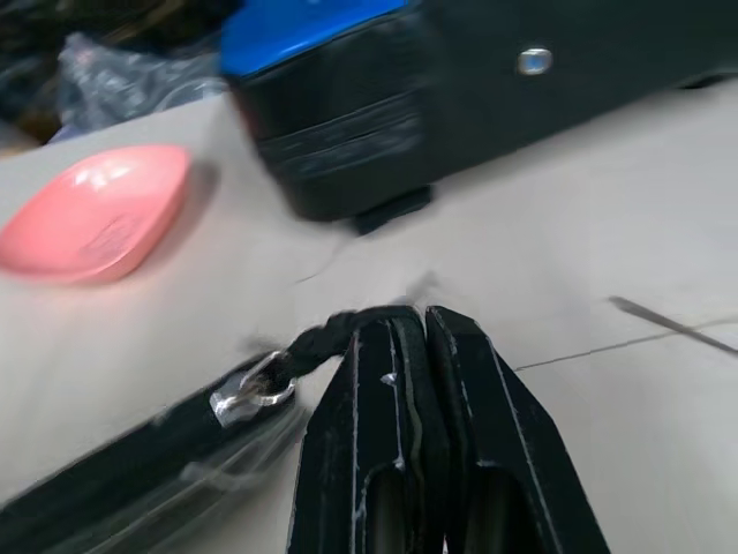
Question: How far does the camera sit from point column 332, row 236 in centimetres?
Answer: About 32.2 centimeters.

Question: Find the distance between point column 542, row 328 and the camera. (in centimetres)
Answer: About 23.9 centimeters.

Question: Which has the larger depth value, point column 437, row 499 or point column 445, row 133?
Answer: Point column 445, row 133.

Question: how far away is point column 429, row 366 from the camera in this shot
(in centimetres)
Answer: About 7.9 centimeters.

